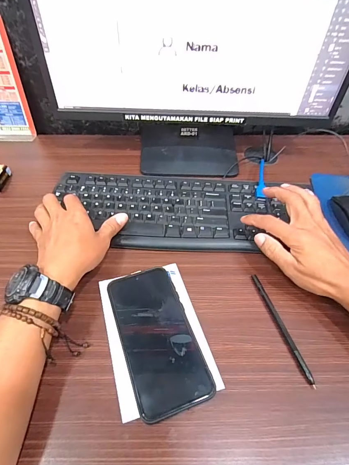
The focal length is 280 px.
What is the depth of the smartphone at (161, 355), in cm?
31.8
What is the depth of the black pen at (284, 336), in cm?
33.2
